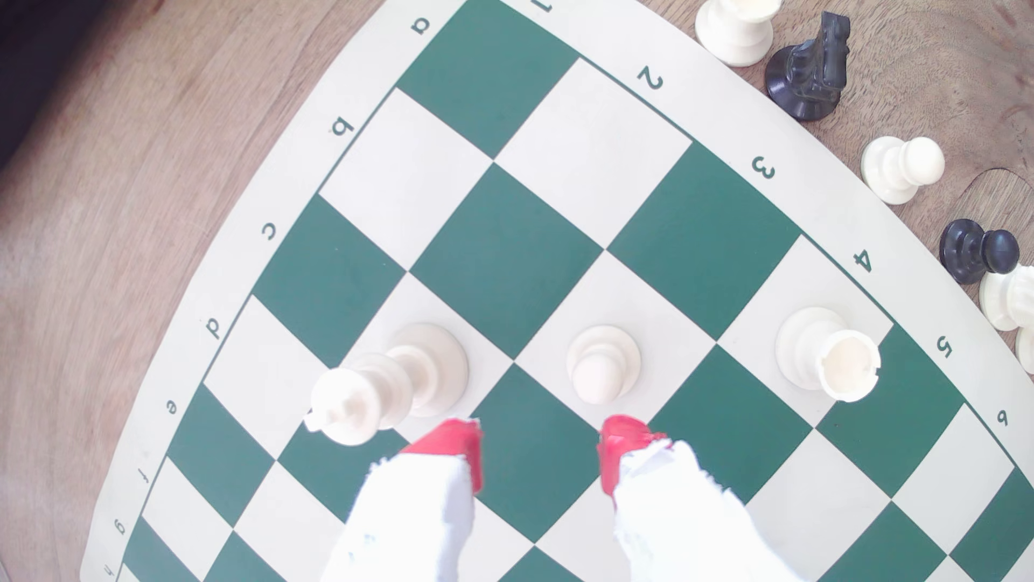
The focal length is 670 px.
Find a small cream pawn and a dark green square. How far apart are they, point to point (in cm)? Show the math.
Small cream pawn: at (902, 164), depth ≈ 13.7 cm
Dark green square: at (504, 261), depth ≈ 17.3 cm
Offset across the image ≈ 10.1 cm
Depth offset = 17.3 − 13.7 = 3.6 cm
Straight-line distance = √(offset across the image² + depth offset²) = √(10.1² + 3.6²) = 10.7 cm
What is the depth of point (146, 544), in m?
0.202
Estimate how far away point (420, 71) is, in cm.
17.3
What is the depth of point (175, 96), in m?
0.187
